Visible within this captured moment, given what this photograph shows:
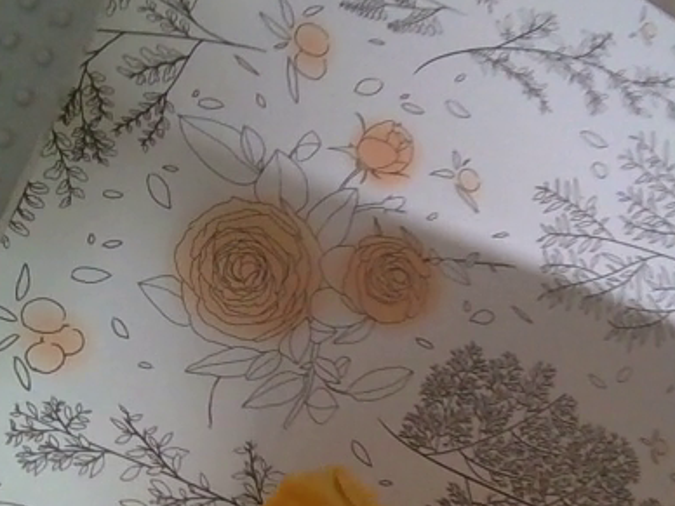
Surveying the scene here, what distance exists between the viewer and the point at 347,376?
19.0 centimetres

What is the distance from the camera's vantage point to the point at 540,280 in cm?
22.0

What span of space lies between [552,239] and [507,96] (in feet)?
0.17

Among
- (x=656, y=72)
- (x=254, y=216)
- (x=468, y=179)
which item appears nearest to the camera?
(x=254, y=216)

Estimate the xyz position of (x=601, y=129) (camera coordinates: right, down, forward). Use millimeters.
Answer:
(95, -44, 241)

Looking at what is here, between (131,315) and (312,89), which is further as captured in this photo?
(312,89)

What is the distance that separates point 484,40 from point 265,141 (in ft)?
0.29

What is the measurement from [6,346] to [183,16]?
98mm

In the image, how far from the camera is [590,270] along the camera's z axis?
0.748 feet

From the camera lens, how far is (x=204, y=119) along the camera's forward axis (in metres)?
0.19

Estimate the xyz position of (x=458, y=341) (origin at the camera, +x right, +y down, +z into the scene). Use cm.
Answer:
(3.7, 2.7, 20.4)

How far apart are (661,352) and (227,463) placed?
0.16 meters

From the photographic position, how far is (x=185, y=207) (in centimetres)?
18.3

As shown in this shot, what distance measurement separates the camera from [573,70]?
242mm

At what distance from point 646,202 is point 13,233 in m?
0.21

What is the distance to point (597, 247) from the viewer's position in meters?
0.23

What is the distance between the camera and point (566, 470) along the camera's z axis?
0.687ft

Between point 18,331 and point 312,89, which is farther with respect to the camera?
point 312,89

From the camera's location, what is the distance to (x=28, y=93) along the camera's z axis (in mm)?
94

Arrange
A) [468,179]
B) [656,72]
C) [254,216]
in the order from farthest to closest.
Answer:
[656,72]
[468,179]
[254,216]

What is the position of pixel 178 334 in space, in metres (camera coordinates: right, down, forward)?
(-0.040, 0.021, 0.176)

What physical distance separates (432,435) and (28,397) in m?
0.11
